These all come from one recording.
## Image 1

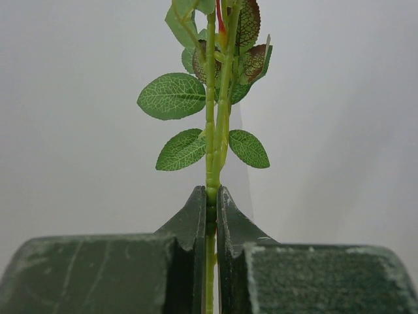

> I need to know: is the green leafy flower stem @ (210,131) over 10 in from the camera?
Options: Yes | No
No
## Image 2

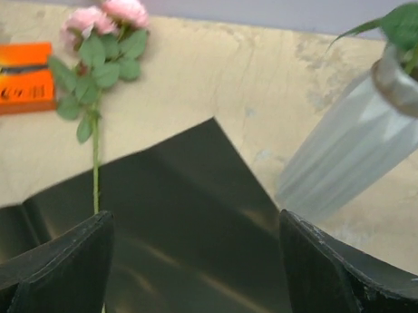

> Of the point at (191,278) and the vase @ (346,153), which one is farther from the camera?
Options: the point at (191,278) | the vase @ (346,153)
the point at (191,278)
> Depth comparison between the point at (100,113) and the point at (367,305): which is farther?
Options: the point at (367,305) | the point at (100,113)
the point at (100,113)
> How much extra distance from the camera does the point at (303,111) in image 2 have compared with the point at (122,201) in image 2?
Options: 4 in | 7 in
4 in
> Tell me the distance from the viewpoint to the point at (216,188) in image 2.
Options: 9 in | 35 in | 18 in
18 in
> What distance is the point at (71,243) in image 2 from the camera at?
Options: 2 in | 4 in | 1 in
4 in
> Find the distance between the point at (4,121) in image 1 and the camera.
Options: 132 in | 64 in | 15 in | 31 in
15 in
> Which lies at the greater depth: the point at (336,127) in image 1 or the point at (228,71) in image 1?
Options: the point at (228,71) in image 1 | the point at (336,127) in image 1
the point at (336,127) in image 1
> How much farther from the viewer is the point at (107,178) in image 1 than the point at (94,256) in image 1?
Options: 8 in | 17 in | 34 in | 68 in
17 in
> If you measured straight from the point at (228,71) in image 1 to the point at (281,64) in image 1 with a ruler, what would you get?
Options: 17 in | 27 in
17 in
